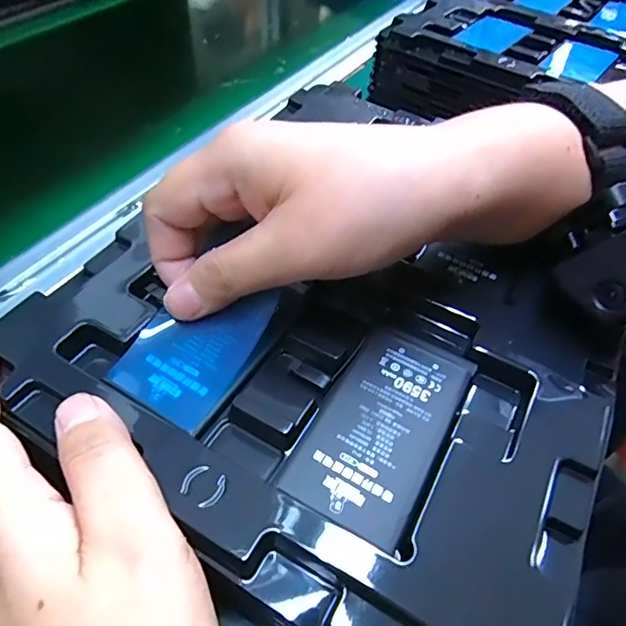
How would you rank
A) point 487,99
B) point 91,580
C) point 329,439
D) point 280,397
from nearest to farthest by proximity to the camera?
point 91,580 → point 329,439 → point 280,397 → point 487,99

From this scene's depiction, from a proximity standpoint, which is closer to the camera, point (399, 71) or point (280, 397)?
point (280, 397)

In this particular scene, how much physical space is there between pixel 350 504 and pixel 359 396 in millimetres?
41

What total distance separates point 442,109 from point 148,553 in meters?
0.396

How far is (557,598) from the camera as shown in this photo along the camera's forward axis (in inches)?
5.62

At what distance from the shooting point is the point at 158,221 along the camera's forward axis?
0.188 m

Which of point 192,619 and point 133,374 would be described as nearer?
point 192,619

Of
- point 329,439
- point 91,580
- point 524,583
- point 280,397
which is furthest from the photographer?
point 280,397

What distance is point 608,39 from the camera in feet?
1.420

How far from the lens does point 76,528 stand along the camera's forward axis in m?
0.134

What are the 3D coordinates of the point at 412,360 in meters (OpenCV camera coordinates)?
(0.040, 0.019, 0.203)

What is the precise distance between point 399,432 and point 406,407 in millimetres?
12

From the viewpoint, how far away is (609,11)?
0.482m

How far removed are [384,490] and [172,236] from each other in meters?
0.120

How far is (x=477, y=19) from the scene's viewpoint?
0.450 metres

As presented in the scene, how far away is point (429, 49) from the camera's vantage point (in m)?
0.401

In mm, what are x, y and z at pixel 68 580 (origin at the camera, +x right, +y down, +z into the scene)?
(-59, 65, 123)

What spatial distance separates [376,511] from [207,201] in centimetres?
11.9

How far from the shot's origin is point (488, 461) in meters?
0.171

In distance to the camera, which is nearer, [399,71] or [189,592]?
[189,592]

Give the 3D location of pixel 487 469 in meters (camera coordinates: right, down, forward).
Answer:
(0.058, 0.052, 0.169)

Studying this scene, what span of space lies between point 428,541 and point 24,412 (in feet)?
0.467

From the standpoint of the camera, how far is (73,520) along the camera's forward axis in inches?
5.37
